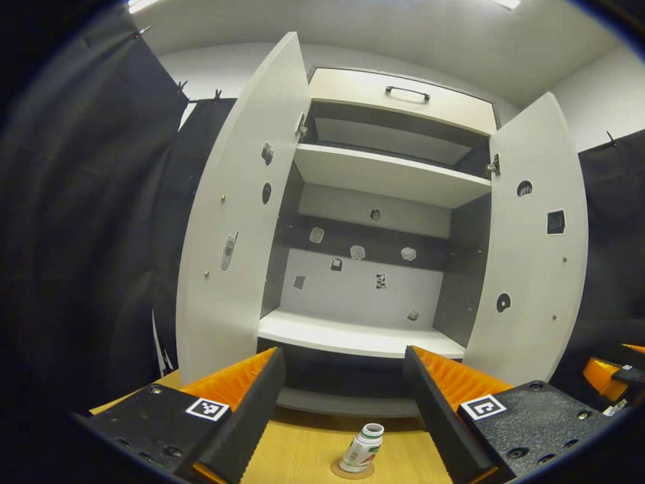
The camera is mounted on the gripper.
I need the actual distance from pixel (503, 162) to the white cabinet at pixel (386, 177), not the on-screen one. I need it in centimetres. Roughly 29.6 cm.
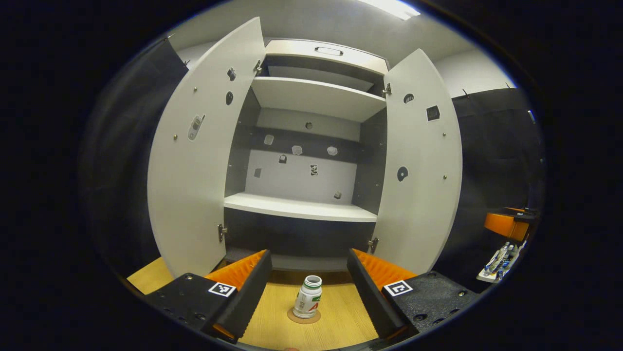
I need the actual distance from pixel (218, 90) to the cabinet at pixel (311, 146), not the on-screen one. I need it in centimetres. Roughly 48.6 cm.
